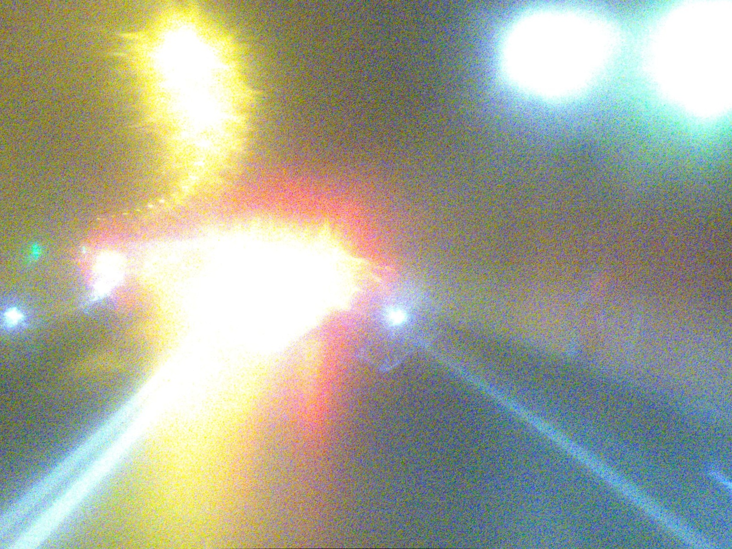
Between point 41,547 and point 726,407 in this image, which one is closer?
point 41,547

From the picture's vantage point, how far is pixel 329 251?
29.4m

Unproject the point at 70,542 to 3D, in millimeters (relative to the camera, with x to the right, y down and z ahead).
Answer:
(-1567, 1411, 8293)

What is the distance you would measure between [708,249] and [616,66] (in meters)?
3.80

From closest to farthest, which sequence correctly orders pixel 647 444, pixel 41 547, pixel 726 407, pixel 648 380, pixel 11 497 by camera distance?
pixel 41 547, pixel 11 497, pixel 647 444, pixel 726 407, pixel 648 380

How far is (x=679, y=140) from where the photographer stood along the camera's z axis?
1619cm

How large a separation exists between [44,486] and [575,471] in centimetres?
390

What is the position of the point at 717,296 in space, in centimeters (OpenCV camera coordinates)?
(308, 19, 1378)

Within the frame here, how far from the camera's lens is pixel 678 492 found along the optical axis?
9.44 meters

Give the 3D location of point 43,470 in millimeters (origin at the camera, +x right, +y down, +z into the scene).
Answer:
(-2056, 1244, 9982)

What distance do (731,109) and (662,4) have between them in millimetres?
2170

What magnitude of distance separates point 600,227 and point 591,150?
3.69ft

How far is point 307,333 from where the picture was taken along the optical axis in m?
29.5

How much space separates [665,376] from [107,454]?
6.36m

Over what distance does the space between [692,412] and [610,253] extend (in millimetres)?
6425

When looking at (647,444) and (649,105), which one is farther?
(649,105)

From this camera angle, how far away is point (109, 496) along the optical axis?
32.6 ft

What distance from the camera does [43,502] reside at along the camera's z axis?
9203 mm

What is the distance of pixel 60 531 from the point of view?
8420 mm

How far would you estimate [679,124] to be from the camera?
50.6ft

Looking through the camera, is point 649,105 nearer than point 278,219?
Yes

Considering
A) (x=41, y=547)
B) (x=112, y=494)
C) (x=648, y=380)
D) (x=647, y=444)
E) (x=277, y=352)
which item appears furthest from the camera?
(x=277, y=352)

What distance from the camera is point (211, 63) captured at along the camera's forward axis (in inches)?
1146
